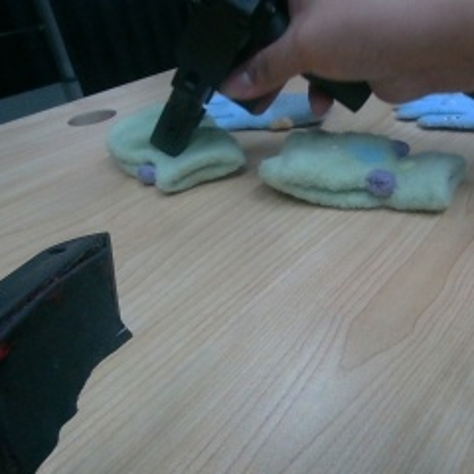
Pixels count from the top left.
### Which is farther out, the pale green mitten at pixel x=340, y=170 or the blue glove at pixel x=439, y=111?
The blue glove

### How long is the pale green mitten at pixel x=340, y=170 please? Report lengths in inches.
4.7 inches

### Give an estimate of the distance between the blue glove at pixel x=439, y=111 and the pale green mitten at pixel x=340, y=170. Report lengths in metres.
0.151 metres

